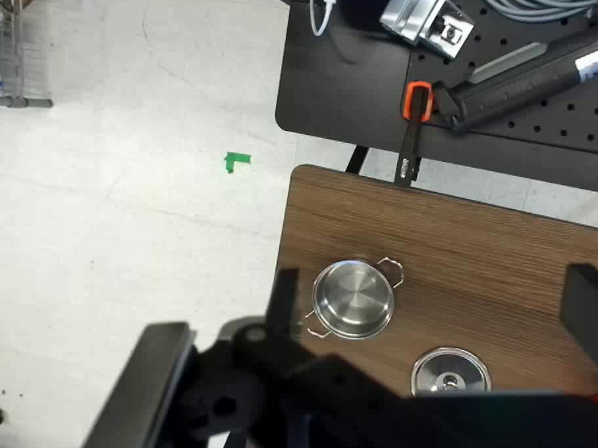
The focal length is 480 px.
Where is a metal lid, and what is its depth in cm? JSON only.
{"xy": [450, 370], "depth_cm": 61.0}
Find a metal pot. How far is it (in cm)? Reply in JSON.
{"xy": [353, 289], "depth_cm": 61.7}
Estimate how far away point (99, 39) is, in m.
1.477
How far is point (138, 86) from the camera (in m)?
1.481
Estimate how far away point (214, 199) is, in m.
1.496
